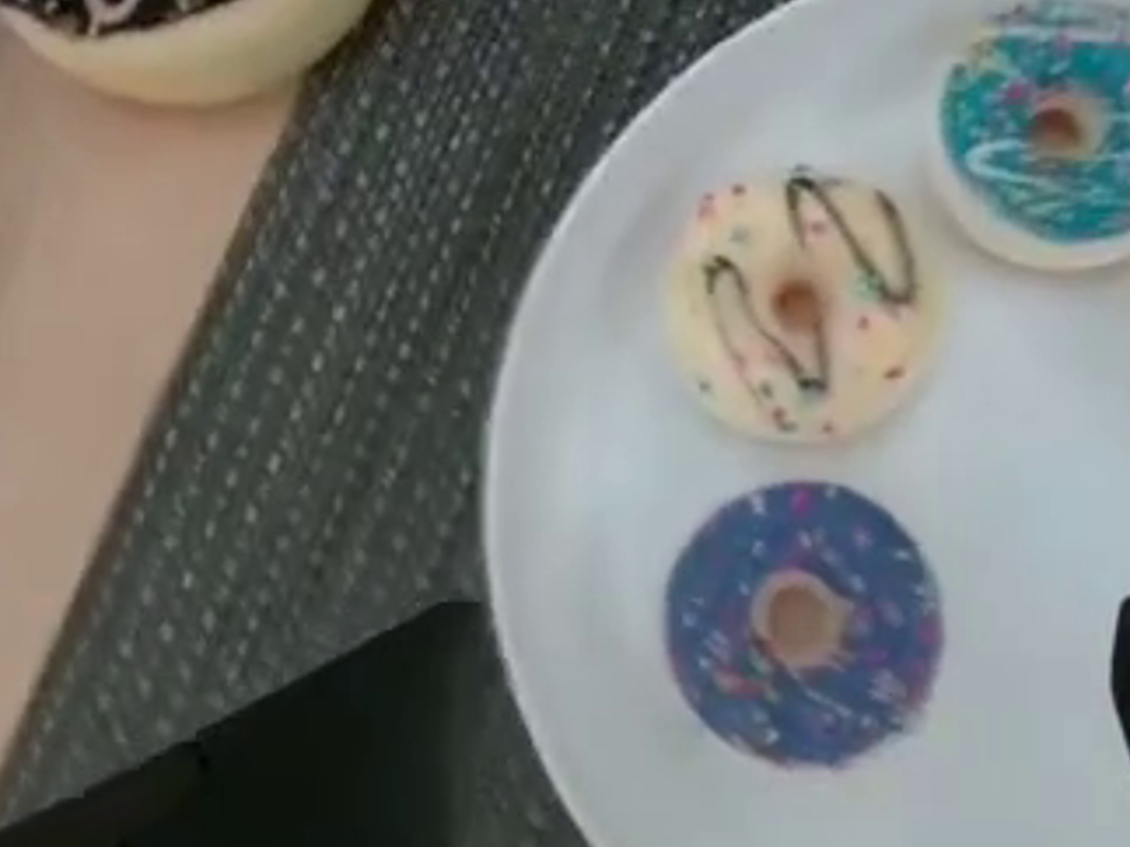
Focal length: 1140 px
To reach the blue-iced donut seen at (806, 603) from the image centre, should the gripper move towards or away from the image's left edge?
away from
Where should a text box go to avoid covering the blue-iced donut, left or right?
left
